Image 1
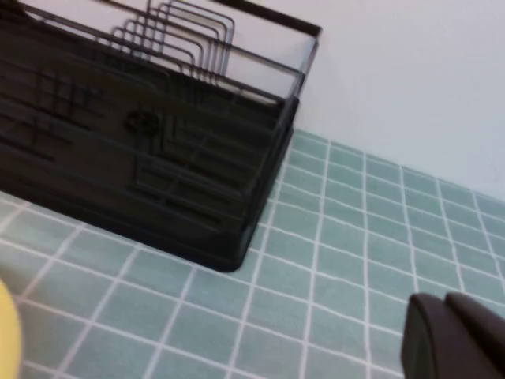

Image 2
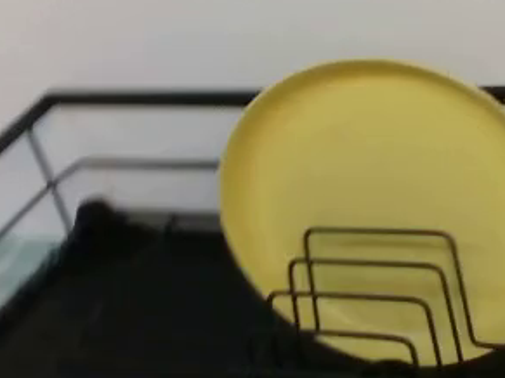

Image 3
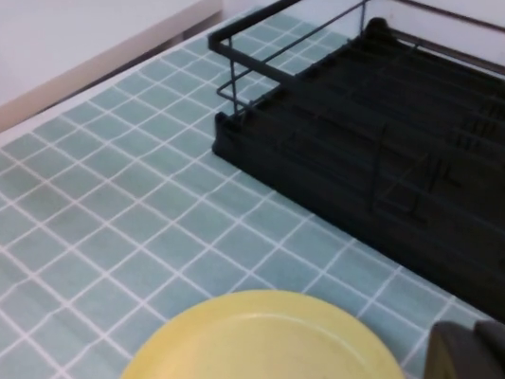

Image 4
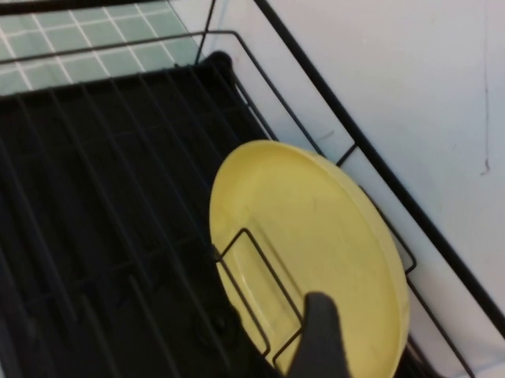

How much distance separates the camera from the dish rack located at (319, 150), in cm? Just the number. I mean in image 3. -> 57.9
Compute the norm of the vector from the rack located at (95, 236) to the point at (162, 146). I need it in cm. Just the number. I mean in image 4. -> 12.2
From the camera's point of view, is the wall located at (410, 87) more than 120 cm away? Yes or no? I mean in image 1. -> no
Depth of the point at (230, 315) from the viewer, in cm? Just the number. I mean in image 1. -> 33.0
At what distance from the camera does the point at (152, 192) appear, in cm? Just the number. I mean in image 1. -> 39.1
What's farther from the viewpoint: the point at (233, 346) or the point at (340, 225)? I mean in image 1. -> point at (340, 225)
